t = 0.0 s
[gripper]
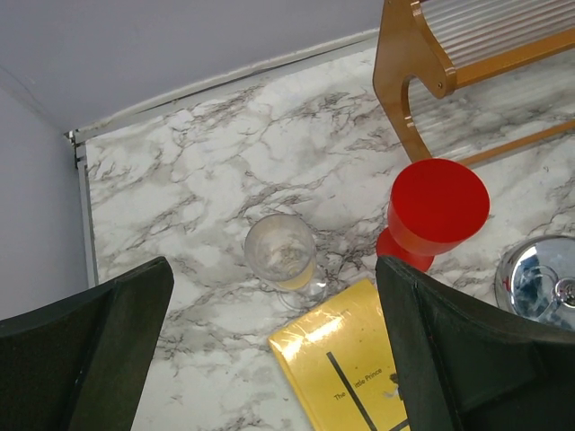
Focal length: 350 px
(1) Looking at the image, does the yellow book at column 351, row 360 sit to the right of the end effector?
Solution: Yes.
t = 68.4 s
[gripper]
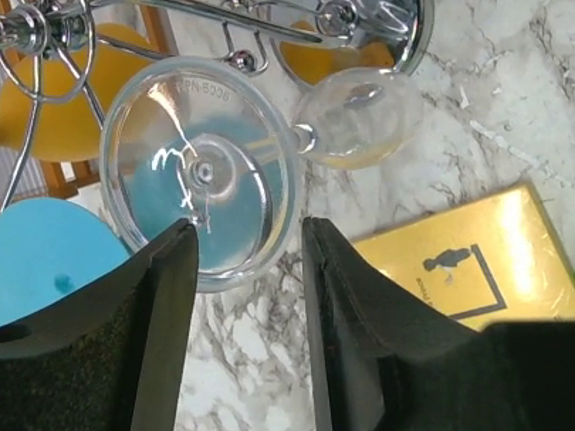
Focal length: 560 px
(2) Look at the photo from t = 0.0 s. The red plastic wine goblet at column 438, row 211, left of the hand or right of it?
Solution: Right.
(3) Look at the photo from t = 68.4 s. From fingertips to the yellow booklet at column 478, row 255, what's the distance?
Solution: 36.4 centimetres.
